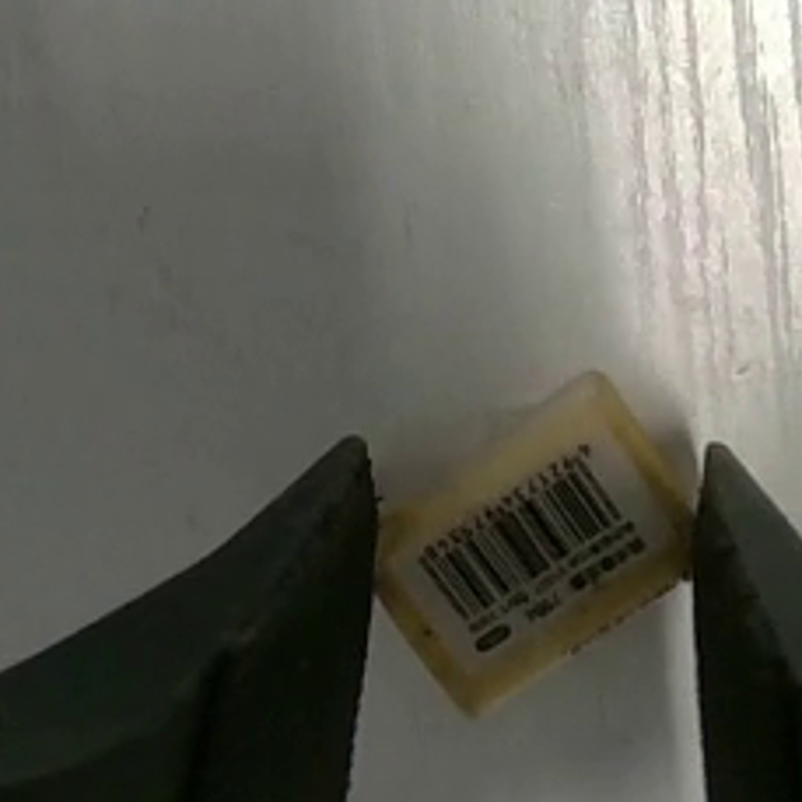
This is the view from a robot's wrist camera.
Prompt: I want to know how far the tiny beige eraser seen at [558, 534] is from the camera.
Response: approx. 5.6 in

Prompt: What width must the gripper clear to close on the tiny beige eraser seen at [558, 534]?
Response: approx. 0.9 in

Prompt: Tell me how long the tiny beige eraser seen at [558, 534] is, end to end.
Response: approx. 1.3 in

